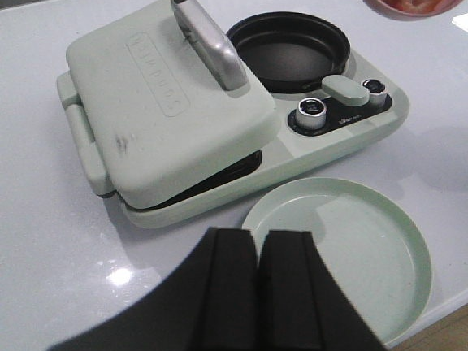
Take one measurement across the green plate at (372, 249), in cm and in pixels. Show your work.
True span ≈ 17.8 cm
Opposite edges: (276, 188), (427, 301)
Span in pixels = sqrt((427 - 276)^2 + (301 - 188)^2) = 189 px
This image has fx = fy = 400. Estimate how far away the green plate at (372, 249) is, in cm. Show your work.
Distance = focal length * true span / span in pixels = 400 * 17.8 / 189 = 37.7 cm
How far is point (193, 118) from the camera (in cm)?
36.5
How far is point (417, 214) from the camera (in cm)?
44.0
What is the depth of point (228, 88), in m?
0.372
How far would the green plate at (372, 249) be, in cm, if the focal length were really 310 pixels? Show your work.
Distance = focal length * true span / span in pixels = 310 * 17.8 / 189 = 29.2 cm
